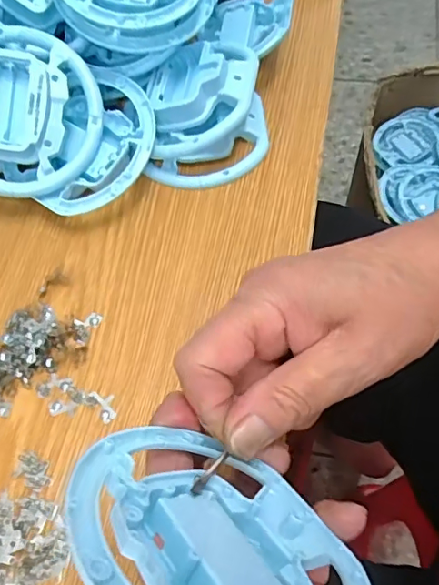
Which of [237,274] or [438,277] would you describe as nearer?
[438,277]

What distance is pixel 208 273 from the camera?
1.084ft

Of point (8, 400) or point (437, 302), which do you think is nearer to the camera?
point (437, 302)

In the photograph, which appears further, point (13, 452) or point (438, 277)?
point (13, 452)

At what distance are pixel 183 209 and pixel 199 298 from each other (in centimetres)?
7.1

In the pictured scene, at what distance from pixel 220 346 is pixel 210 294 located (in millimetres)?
121

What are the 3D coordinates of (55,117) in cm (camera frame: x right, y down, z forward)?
(-10.2, -10.8, 34.4)

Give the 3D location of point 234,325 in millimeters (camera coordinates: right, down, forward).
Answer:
(6, 13, 205)

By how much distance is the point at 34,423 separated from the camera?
0.289 m

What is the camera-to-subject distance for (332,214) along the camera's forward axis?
517 millimetres

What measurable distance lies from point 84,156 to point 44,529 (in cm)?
22.7

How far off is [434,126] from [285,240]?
2.257 ft

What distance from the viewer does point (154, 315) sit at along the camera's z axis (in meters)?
0.318

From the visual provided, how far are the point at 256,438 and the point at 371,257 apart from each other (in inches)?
3.29

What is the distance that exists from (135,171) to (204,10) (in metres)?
0.118

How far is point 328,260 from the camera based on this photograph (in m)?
0.214

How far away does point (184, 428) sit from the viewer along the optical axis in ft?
0.699

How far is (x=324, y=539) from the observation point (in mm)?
192

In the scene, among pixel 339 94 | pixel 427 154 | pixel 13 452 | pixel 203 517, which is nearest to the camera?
pixel 203 517

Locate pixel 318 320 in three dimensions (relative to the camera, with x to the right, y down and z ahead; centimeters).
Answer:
(3.8, 1.1, 20.7)

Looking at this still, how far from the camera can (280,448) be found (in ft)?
0.721

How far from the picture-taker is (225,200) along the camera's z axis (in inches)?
14.37

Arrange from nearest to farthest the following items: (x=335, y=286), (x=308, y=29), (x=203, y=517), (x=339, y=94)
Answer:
(x=203, y=517) < (x=335, y=286) < (x=308, y=29) < (x=339, y=94)
